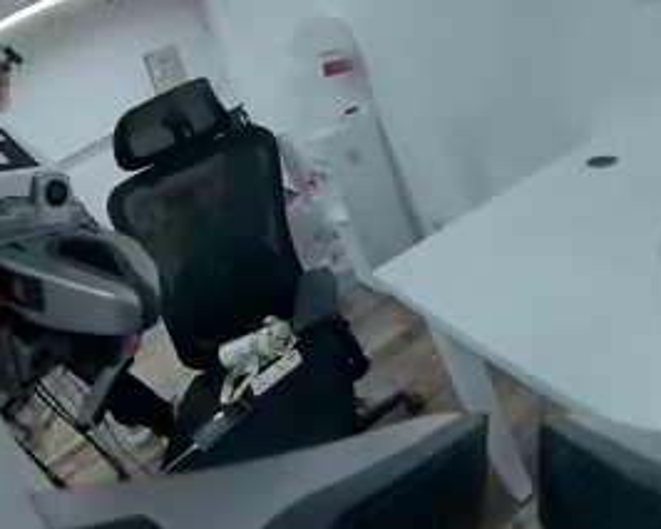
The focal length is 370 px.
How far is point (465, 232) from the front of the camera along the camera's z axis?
58.0cm

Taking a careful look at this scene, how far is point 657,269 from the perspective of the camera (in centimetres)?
30.8

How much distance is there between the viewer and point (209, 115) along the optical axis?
1.054m

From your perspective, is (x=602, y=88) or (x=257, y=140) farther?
(x=257, y=140)

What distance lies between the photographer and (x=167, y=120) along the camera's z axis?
43.29 inches

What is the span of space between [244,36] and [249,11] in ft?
1.367

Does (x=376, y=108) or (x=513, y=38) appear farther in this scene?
(x=376, y=108)

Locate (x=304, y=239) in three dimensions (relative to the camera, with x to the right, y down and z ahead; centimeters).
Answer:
(-15.4, -14.4, 234.6)

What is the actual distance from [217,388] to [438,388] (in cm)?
70.3

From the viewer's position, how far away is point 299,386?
0.956 m

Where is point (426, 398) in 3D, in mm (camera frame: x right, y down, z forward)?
(302, 470, 1267)

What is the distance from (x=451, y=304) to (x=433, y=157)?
1054 mm

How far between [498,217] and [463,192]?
30.10 inches

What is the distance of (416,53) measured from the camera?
115.7 centimetres

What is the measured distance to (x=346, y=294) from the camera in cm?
213.4

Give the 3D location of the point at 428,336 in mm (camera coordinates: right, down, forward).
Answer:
(384, 302, 1523)

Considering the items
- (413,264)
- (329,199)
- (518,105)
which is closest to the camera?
(413,264)

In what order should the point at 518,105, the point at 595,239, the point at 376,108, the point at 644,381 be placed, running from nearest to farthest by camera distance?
the point at 644,381
the point at 595,239
the point at 518,105
the point at 376,108

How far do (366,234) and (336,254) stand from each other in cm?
65.9

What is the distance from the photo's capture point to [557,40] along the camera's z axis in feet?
2.100

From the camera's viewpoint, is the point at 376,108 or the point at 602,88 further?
the point at 376,108

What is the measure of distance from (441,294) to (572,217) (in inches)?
9.36

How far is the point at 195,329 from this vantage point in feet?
3.780
